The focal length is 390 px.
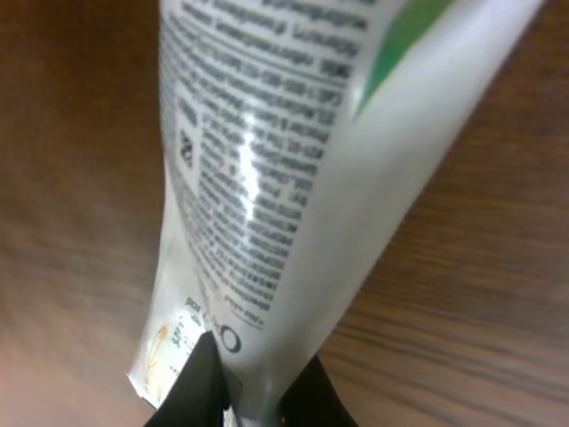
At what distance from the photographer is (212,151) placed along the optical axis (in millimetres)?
64

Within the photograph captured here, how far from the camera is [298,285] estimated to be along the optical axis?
6.7 centimetres

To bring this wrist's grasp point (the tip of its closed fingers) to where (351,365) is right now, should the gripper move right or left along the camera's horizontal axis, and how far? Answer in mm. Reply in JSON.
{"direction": "right", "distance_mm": 29}

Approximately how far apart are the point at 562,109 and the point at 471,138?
1.5cm

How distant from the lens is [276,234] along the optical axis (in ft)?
0.207

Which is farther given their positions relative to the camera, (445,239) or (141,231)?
(141,231)

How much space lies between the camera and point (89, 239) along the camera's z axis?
0.465 feet

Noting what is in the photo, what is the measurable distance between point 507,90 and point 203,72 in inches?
2.29

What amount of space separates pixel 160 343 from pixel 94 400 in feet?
0.274

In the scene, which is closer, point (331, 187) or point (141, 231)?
point (331, 187)

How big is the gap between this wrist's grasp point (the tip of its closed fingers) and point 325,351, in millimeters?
32

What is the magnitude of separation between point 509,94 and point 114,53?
10.0 centimetres

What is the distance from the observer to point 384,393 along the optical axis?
0.114m

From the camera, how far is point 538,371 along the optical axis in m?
0.095

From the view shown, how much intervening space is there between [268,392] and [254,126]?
0.043 m

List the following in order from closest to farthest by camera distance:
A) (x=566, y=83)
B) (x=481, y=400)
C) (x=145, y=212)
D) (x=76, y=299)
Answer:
(x=566, y=83), (x=481, y=400), (x=145, y=212), (x=76, y=299)

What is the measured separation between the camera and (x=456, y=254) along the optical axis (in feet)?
0.302

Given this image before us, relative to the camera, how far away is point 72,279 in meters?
0.155

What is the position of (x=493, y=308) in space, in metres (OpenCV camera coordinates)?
(0.048, 0.022, 0.094)

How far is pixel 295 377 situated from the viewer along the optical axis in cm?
6.7

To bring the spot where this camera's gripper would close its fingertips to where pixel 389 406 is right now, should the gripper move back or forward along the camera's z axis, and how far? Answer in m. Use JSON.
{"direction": "forward", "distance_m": 0.021}

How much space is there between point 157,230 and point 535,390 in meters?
0.113

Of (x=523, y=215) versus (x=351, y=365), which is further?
(x=351, y=365)

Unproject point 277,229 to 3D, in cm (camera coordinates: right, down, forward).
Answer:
(-0.1, 0.3, 6.3)

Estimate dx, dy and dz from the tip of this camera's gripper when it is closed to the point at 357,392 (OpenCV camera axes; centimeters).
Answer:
(3.1, 1.9, 2.4)

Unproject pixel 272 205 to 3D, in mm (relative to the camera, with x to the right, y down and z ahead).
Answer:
(-2, -1, 61)

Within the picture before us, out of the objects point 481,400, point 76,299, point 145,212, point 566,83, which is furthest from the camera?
point 76,299
